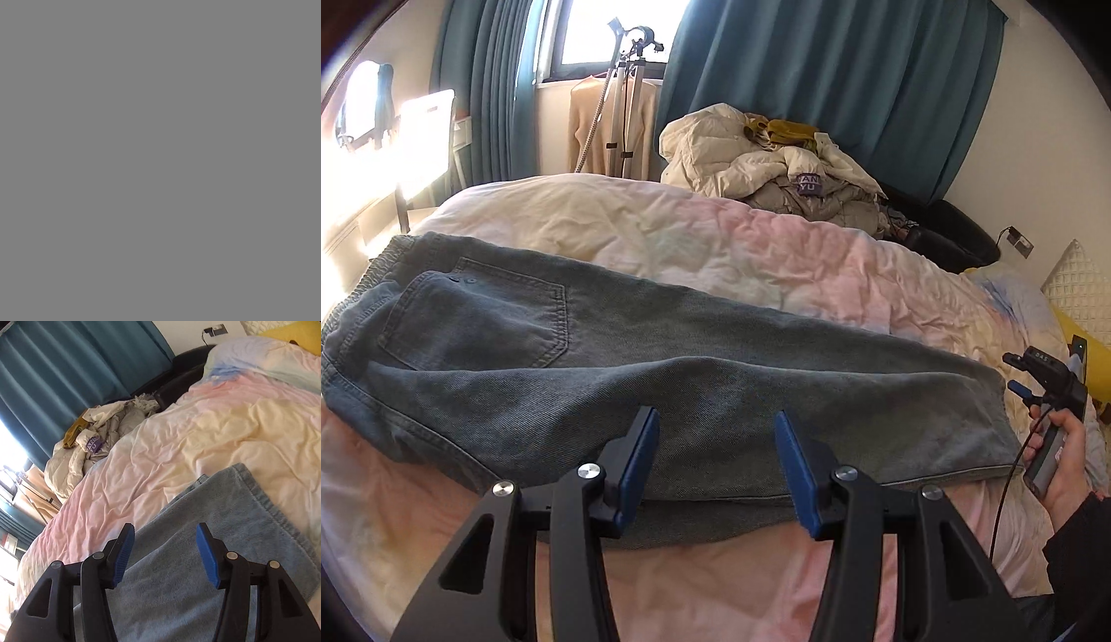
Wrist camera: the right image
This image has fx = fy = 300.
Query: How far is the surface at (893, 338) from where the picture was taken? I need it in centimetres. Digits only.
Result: 32.7
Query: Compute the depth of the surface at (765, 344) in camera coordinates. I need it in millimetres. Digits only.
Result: 291
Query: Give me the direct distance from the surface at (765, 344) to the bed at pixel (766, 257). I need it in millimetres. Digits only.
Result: 185
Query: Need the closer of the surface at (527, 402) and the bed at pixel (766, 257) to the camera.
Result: surface at (527, 402)
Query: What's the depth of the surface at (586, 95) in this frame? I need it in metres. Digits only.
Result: 0.883
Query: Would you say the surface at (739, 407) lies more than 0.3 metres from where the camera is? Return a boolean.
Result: False
